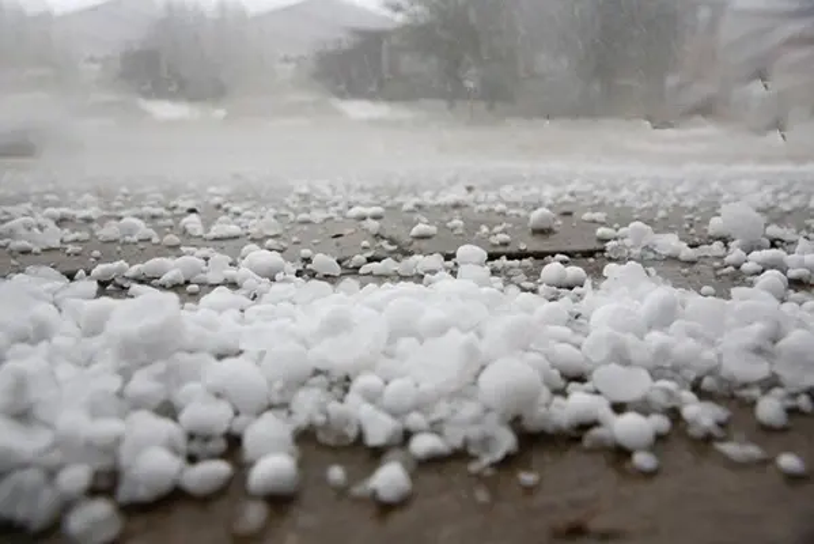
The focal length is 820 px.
- the ice chunk at (x=150, y=476) → the spot at pixel (x=561, y=461) length: 8.6 centimeters.
- camera range to the ice chunk at (x=150, y=476): 16.6 centimeters.
- larger camera distance the spot at pixel (x=712, y=371) or the spot at pixel (x=538, y=467): The spot at pixel (x=712, y=371).
- distance camera to the spot at pixel (x=480, y=396): 19.2 centimeters.
- the spot at pixel (x=561, y=461) distance from viewpoint: 17.8 centimeters.
- Distance (the spot at pixel (x=712, y=371), the spot at pixel (x=538, y=467)): 6.5 centimeters.
